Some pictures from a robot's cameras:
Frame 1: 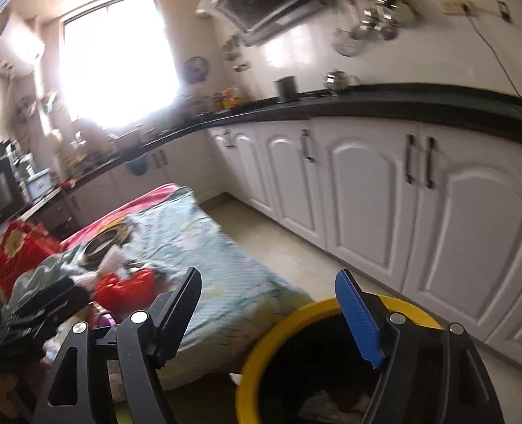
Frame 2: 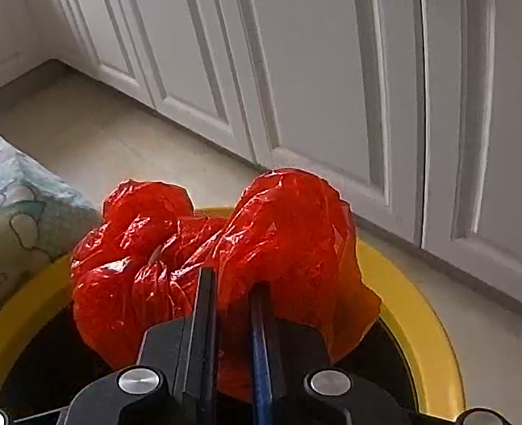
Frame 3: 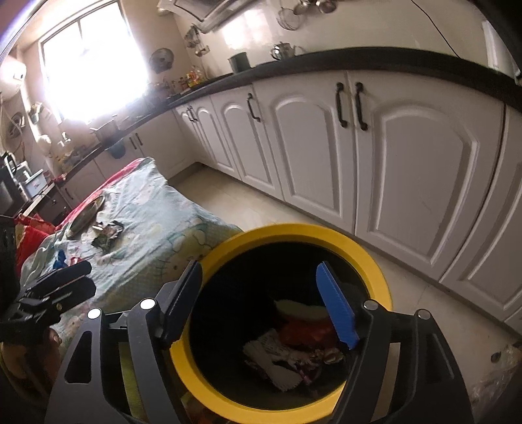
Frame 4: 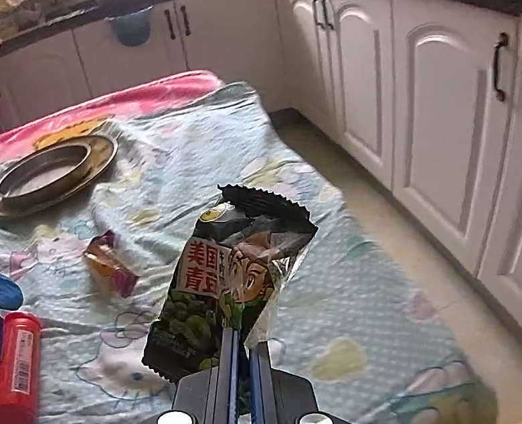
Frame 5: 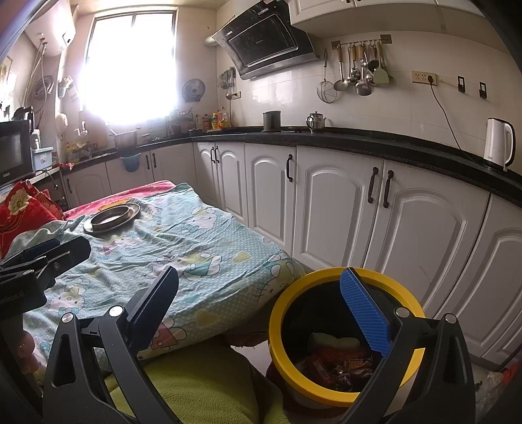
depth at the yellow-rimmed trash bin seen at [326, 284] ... 363 mm
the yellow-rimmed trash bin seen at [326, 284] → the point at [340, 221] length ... 456 mm
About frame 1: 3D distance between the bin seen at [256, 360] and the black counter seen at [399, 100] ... 579 mm
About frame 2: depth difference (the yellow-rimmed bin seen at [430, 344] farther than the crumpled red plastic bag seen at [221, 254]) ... 98 mm
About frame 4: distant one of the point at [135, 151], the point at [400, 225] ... the point at [400, 225]
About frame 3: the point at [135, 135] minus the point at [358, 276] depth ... 1167 mm
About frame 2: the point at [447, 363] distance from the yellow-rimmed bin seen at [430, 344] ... 14 mm
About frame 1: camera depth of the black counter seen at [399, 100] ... 402 mm
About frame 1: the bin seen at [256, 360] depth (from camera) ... 246 mm
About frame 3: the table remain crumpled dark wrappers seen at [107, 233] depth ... 323 mm
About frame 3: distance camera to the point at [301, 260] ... 303 mm
